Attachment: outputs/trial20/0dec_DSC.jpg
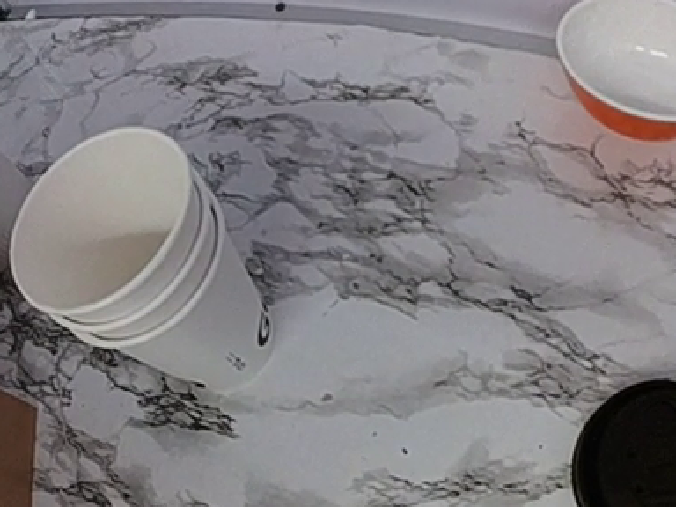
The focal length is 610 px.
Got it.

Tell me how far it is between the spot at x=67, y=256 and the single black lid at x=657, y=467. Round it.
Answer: 0.29 m
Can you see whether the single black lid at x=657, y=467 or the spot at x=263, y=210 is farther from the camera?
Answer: the spot at x=263, y=210
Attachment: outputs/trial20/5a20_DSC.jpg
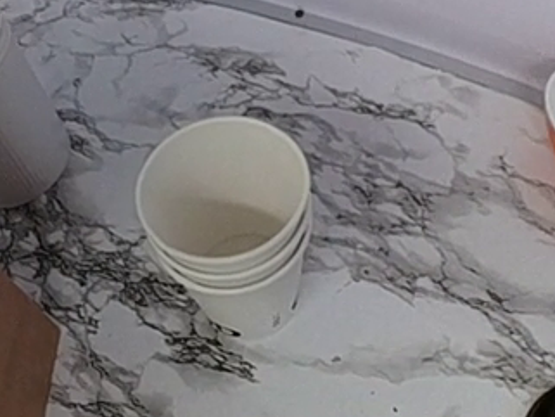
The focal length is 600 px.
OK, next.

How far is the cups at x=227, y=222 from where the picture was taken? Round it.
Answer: 0.38 m
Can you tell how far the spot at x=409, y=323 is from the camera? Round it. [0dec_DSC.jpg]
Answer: 0.34 m
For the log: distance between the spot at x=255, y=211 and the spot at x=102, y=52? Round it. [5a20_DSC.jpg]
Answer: 0.30 m
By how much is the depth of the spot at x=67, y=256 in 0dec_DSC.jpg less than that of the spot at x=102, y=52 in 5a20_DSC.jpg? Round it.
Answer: 0.31 m
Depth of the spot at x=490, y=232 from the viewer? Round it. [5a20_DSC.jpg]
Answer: 0.44 m
